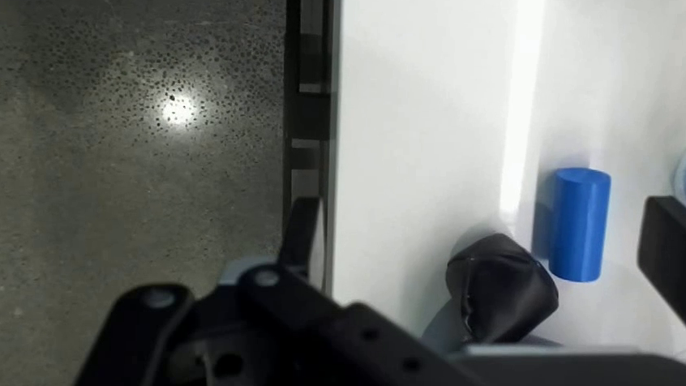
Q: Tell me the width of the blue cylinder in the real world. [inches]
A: 1.2 in
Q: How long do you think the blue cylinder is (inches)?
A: 2.7 in
